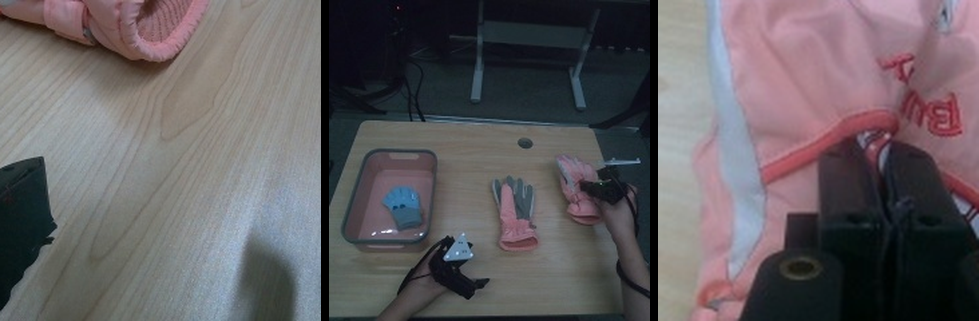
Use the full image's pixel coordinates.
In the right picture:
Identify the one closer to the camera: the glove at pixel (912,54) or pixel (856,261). Pixel (856,261) is closer to the camera.
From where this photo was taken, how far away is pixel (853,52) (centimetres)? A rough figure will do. It's about 12 centimetres away.
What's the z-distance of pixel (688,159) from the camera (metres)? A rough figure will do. Somewhere near 0.19 metres.
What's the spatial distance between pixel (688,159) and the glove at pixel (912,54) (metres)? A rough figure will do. Best guess: 0.10 metres.
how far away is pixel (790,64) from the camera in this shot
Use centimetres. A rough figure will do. 12 centimetres, roughly.
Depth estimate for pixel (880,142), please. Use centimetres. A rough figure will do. It's about 11 centimetres away.
